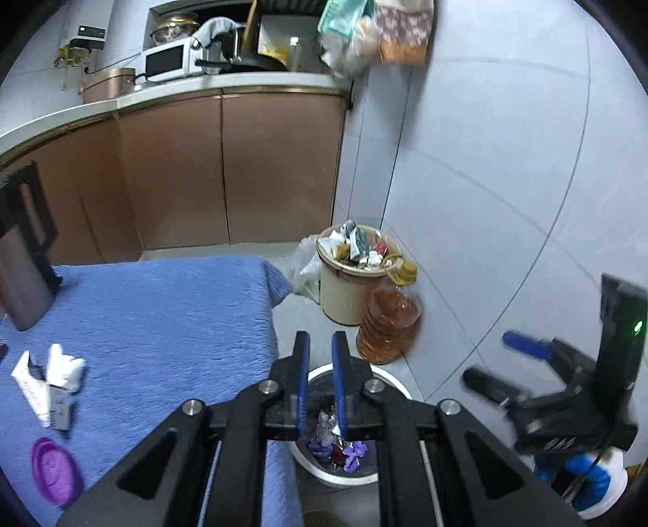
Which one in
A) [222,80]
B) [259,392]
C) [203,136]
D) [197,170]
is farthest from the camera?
[197,170]

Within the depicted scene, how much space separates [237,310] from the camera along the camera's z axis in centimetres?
29.4

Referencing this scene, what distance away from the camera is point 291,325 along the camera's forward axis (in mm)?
869

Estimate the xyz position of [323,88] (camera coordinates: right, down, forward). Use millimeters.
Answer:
(12, -659, 716)

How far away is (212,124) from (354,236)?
660mm

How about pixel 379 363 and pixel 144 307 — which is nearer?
pixel 144 307

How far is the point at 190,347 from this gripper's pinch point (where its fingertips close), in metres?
0.191

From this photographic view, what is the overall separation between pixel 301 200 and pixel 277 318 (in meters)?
0.484

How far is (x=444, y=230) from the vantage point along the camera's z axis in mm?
575

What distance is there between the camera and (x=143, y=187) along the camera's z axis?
789 mm

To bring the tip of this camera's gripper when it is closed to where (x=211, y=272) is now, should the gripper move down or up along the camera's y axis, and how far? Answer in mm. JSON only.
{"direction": "up", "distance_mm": 34}

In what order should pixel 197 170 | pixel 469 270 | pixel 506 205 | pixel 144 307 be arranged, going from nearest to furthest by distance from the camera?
1. pixel 144 307
2. pixel 506 205
3. pixel 469 270
4. pixel 197 170

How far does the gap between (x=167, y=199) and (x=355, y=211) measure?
762 millimetres

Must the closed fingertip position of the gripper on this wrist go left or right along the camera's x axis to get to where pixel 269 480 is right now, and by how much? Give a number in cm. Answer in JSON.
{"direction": "left", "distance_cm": 4.2}

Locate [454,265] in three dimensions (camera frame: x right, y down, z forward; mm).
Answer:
(328, -17, 545)

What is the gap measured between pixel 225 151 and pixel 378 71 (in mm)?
605

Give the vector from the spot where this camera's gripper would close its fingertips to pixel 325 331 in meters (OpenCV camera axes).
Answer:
(0.019, 0.174, 0.732)

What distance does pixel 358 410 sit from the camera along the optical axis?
2.82 inches

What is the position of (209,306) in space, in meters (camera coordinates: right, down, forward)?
(-0.142, 0.043, 0.294)

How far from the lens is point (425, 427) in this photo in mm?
63

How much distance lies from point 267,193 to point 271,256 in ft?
0.981

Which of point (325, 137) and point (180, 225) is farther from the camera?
point (180, 225)

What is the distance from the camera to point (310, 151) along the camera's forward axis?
34.31 inches

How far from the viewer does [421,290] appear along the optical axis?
694mm

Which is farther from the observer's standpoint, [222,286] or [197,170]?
[197,170]

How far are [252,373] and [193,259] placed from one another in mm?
231

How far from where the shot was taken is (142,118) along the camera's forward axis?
0.619 metres
